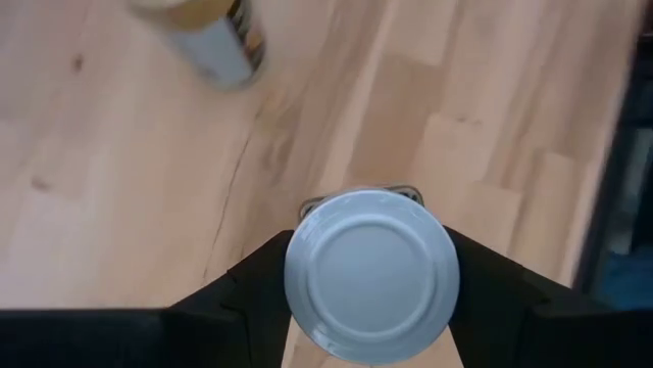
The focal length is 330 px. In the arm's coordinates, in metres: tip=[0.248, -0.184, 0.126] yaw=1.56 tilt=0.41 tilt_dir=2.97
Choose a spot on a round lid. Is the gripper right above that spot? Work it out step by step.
Round lid: pixel (307, 276)
Where the gripper would land: (360, 244)
Offset right in the picture ~ -0.017 m
Offset up in the picture ~ -0.005 m
Picture right, in the arm's axes = (cos(yaw), sin(yaw)) = (cos(1.56), sin(1.56)) = (0.011, 1.000)
Picture up, in the arm's axes = (-sin(yaw), cos(yaw)) = (-1.000, 0.011)
Move = offset right * picture right + offset up * picture up = -0.017 * (0.011, 1.000) + (-0.005) * (-1.000, 0.011) = (0.005, -0.017) m
New position = tip + move = (0.248, -0.184) + (0.005, -0.017) = (0.253, -0.201) m
Distance to move = sqrt(0.005**2 + (-0.017)**2) = 0.018 m
Lined up (within 0.02 m)? 0.018 < 0.02, so yes
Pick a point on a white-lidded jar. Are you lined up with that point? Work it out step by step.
White-lidded jar: pixel (370, 275)
Where the gripper would land: (360, 244)
Offset right in the picture ~ -0.002 m
Offset up in the picture ~ -0.005 m
Picture right, in the arm's axes = (cos(yaw), sin(yaw)) = (cos(1.56), sin(1.56)) = (0.011, 1.000)
Picture up, in the arm's axes = (-sin(yaw), cos(yaw)) = (-1.000, 0.011)
Move = offset right * picture right + offset up * picture up = -0.002 * (0.011, 1.000) + (-0.005) * (-1.000, 0.011) = (0.005, -0.002) m
New position = tip + move = (0.248, -0.184) + (0.005, -0.002) = (0.253, -0.186) m
Distance to move = sqrt(0.005**2 + (-0.002)**2) = 0.005 m
Lined up (within 0.02 m)? 0.005 < 0.02, so yes
